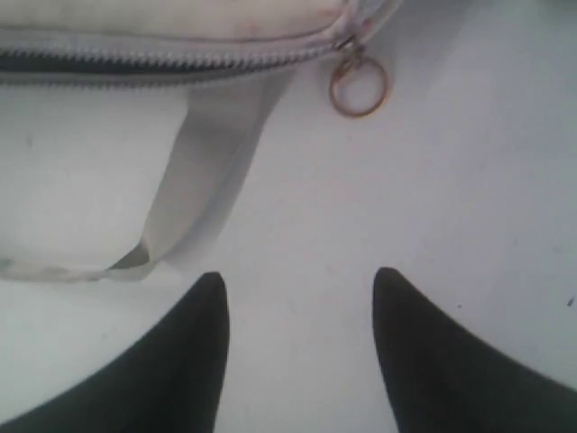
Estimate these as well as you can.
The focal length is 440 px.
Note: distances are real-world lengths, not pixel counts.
Operator: I'm wondering how far the spot at pixel (242, 170) is from the spot at pixel (305, 56).
Robot: About 9.2 centimeters, straight-line.
Operator: The spot at pixel (80, 57) vs the spot at pixel (527, 344), which is nearer the lens?
Robot: I'd say the spot at pixel (80, 57).
Operator: which one is more distant the spot at pixel (305, 56) or the spot at pixel (296, 105)
Robot: The spot at pixel (296, 105) is the more distant one.
Operator: How distant is the spot at pixel (571, 345) from the spot at pixel (80, 57)?
Robot: Best guess: 25.7 centimeters.
Operator: Which of the spot at pixel (160, 40) and the spot at pixel (242, 170) is the camera farther from?
Robot: The spot at pixel (242, 170) is the farther one.
Operator: Where along the depth axis is the spot at pixel (571, 345), counting from the camera?
Robot: Close to 22.5 centimeters.
